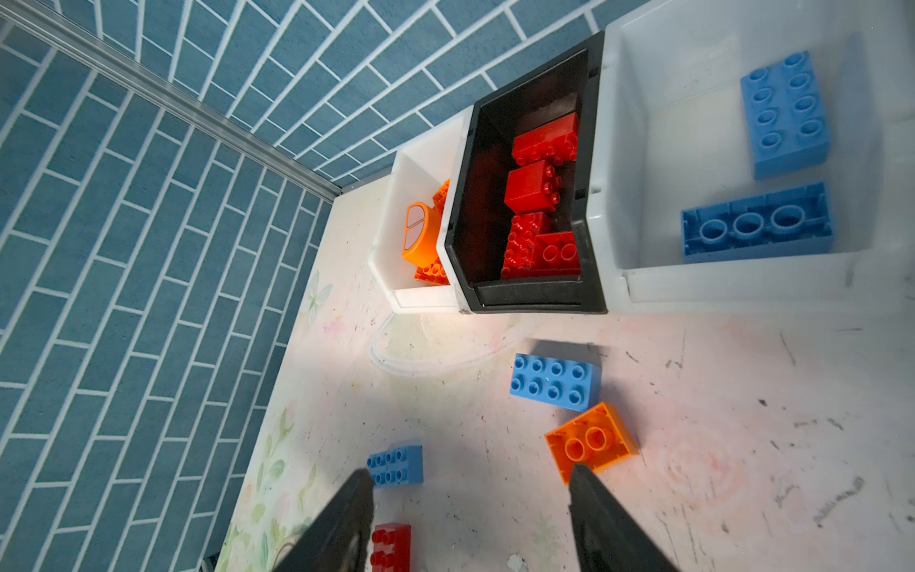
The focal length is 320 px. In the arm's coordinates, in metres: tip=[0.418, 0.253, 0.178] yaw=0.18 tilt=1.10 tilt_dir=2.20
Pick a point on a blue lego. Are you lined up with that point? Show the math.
Blue lego: pixel (783, 104)
Going straight down, the gripper lands at: (630, 477)
Error right in the picture: about 0.134 m
Error up in the picture: about 0.190 m
Picture right, in the arm's axes = (cos(yaw), sin(yaw)) = (cos(0.18), sin(0.18)) = (0.984, 0.179)
Picture up, in the arm's axes = (-sin(yaw), cos(yaw)) = (-0.179, 0.984)
Move = error right * picture right + error up * picture up = 0.134 * (0.984, 0.179) + 0.190 * (-0.179, 0.984) = (0.098, 0.211) m
New position = tip + move = (0.418, 0.253) + (0.098, 0.211) = (0.516, 0.464) m
Distance to move = sqrt(0.098^2 + 0.211^2) = 0.233 m
Lined up (within 0.02 m)? 0.233 >= 0.02, so no
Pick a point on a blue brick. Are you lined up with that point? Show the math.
Blue brick: pixel (395, 467)
Going straight down, the gripper lands at: (630, 477)
Error right in the picture: about -0.211 m
Error up in the picture: about 0.005 m
Picture right, in the arm's axes = (cos(yaw), sin(yaw)) = (cos(0.18), sin(0.18)) = (0.984, 0.179)
Picture up, in the arm's axes = (-sin(yaw), cos(yaw)) = (-0.179, 0.984)
Move = error right * picture right + error up * picture up = -0.211 * (0.984, 0.179) + 0.005 * (-0.179, 0.984) = (-0.209, -0.033) m
New position = tip + move = (0.418, 0.253) + (-0.209, -0.033) = (0.209, 0.220) m
Distance to move = sqrt((-0.209)^2 + (-0.033)^2) = 0.212 m
Lined up (within 0.02 m)? 0.212 >= 0.02, so no
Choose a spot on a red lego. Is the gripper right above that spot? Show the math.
Red lego: pixel (551, 141)
Going straight down, the gripper lands at: (630, 477)
Error right in the picture: about -0.003 m
Error up in the picture: about 0.254 m
Picture right, in the arm's axes = (cos(yaw), sin(yaw)) = (cos(0.18), sin(0.18)) = (0.984, 0.179)
Picture up, in the arm's axes = (-sin(yaw), cos(yaw)) = (-0.179, 0.984)
Move = error right * picture right + error up * picture up = -0.003 * (0.984, 0.179) + 0.254 * (-0.179, 0.984) = (-0.048, 0.249) m
New position = tip + move = (0.418, 0.253) + (-0.048, 0.249) = (0.370, 0.502) m
Distance to move = sqrt((-0.048)^2 + 0.249^2) = 0.254 m
Lined up (within 0.02 m)? 0.254 >= 0.02, so no
